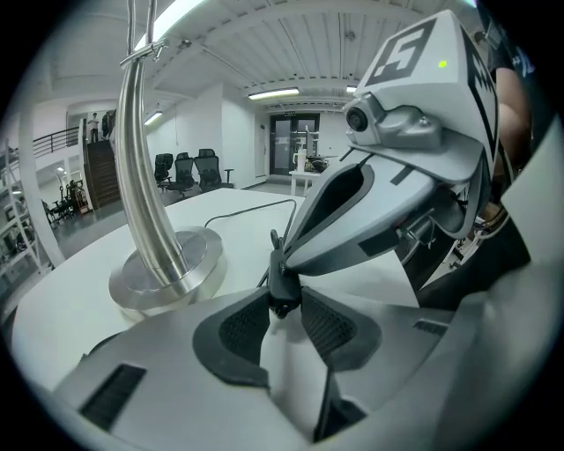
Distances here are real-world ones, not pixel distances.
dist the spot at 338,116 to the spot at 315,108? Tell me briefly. They're about 2.7 ft apart.
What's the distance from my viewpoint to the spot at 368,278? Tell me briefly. Approximately 0.5 ft.
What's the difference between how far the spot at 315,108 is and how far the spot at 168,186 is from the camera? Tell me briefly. Something like 3.3 ft.
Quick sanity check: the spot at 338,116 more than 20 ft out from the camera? nope
